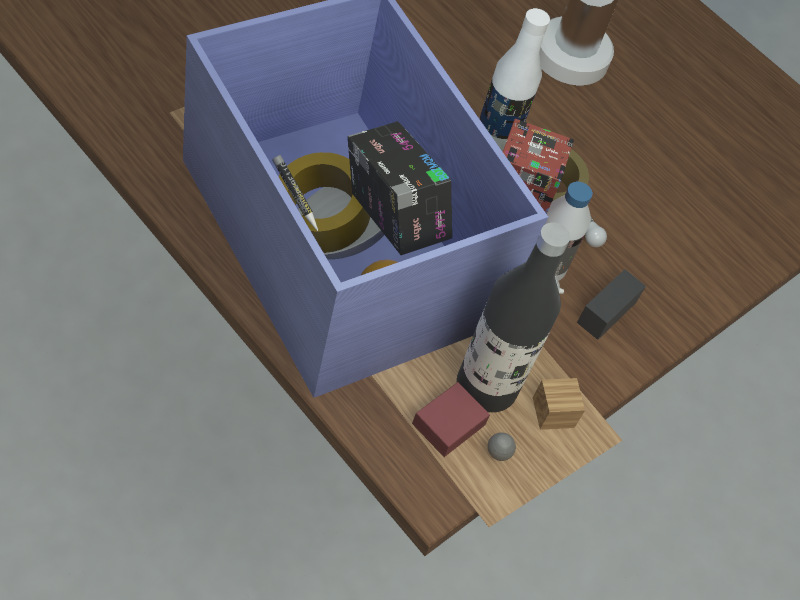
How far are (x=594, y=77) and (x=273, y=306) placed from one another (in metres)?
0.631

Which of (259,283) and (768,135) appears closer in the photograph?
(259,283)

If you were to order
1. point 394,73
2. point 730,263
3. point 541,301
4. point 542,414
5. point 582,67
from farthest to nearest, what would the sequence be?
point 582,67 > point 730,263 > point 394,73 > point 542,414 > point 541,301

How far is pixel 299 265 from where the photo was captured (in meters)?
1.306

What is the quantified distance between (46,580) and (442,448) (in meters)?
1.016

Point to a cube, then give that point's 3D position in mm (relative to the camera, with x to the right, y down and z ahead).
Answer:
(558, 403), at (183, 119, 1410)

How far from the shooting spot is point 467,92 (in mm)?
1724

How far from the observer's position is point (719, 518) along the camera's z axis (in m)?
2.383

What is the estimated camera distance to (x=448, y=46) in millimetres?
1770

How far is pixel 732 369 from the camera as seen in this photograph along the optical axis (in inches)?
101.90

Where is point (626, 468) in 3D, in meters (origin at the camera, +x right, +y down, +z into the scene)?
(0.447, 0.333, 2.411)

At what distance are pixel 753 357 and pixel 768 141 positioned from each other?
942 millimetres

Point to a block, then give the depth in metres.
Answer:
(611, 304), 1.509 metres

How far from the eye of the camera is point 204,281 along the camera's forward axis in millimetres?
1476

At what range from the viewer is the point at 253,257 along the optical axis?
1440 millimetres

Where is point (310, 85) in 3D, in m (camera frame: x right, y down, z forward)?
(-0.115, -0.275, 1.564)

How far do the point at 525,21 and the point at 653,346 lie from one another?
0.433 meters

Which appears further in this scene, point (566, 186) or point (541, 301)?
point (566, 186)

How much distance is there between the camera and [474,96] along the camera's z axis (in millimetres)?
1722
